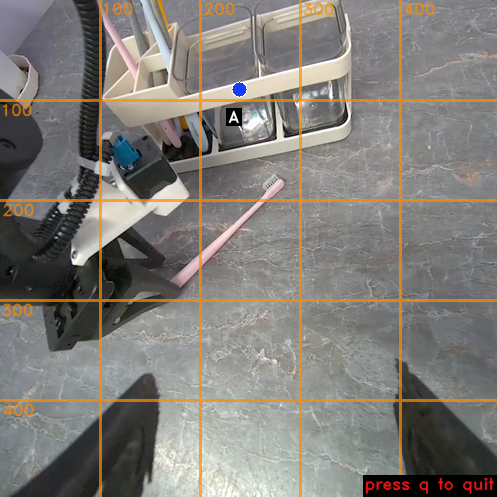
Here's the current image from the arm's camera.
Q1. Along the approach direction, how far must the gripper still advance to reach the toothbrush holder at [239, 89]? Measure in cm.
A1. approximately 22.8 cm

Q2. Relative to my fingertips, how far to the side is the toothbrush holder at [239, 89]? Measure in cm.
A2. 3.4 cm to the left

